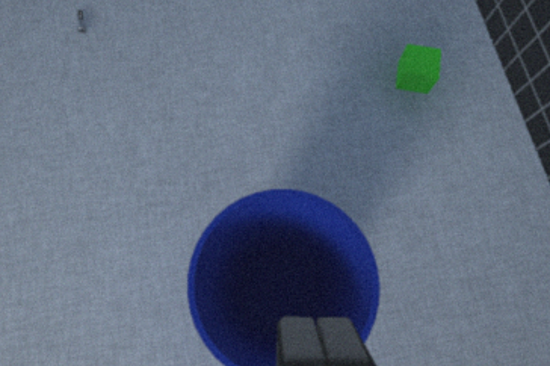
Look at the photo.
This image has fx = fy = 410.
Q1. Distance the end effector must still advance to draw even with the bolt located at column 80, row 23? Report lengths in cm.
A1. 23.7 cm from the fingertips.

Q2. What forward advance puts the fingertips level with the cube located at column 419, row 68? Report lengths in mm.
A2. About 190 mm.

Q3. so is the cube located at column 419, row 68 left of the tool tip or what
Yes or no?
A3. no

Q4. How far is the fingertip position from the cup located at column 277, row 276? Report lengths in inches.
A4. Roughly 6.1 in.

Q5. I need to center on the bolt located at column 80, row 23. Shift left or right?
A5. Should be left.

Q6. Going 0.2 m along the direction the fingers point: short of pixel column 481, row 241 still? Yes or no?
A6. no

